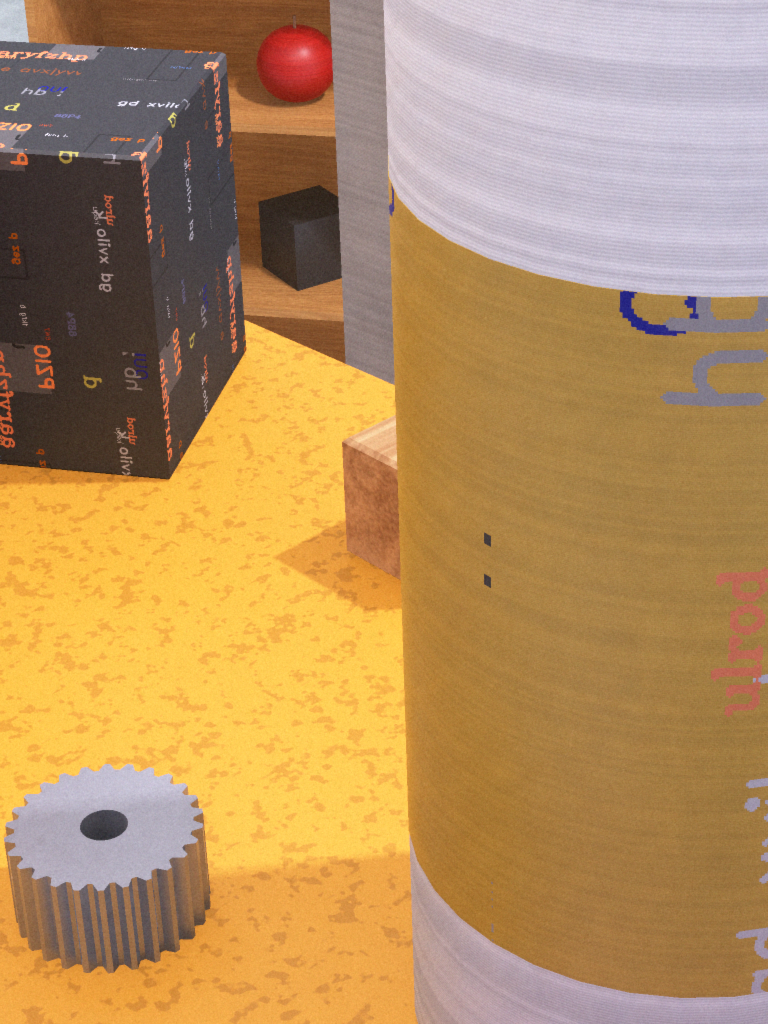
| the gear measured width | 4 centimetres |
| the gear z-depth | 40 centimetres |
